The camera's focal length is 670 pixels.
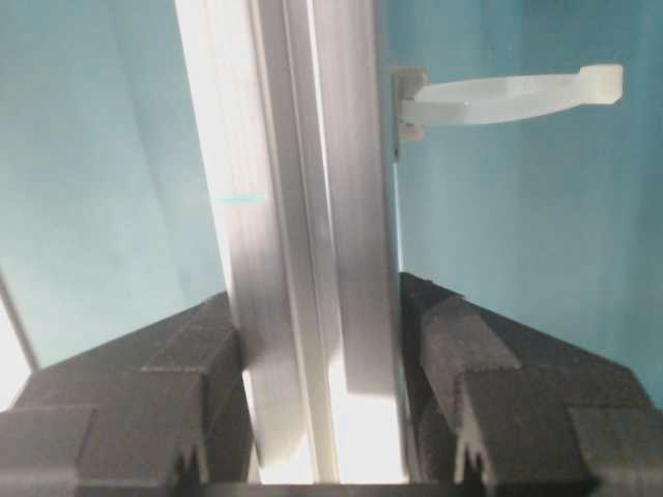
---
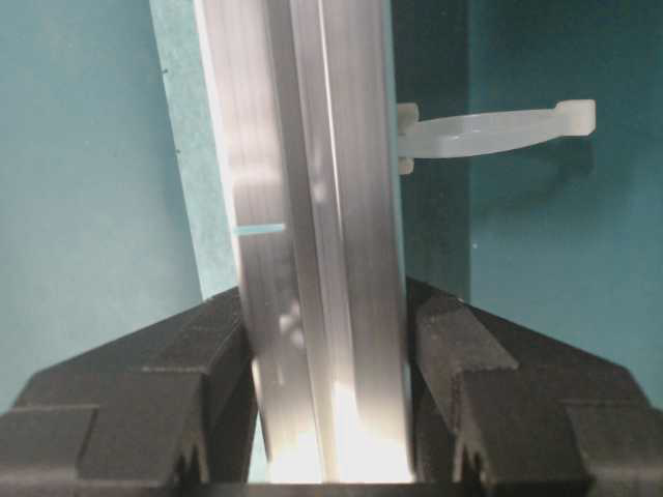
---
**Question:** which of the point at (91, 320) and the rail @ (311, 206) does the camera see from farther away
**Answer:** The point at (91, 320).

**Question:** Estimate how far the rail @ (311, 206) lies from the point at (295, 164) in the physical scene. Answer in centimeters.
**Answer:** About 0.8 centimetres.

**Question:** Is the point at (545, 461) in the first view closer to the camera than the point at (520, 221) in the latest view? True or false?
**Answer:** True.

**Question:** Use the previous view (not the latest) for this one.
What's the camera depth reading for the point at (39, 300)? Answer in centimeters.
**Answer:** About 48.4 centimetres.

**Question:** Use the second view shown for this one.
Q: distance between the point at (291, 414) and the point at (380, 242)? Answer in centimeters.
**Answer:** About 3.9 centimetres.

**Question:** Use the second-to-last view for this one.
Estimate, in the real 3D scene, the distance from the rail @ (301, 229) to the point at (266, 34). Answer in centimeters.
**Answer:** About 3.3 centimetres.

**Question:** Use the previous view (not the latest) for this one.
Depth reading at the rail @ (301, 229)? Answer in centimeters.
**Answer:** About 12.0 centimetres.

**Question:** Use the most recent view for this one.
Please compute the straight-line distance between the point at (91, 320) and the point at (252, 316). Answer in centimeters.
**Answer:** About 8.9 centimetres.

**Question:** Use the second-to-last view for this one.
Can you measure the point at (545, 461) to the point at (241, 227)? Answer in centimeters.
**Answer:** About 6.4 centimetres.

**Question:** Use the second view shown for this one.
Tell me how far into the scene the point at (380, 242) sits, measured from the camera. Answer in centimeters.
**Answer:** About 11.9 centimetres.

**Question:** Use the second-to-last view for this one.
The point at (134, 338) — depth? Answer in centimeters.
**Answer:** About 10.6 centimetres.

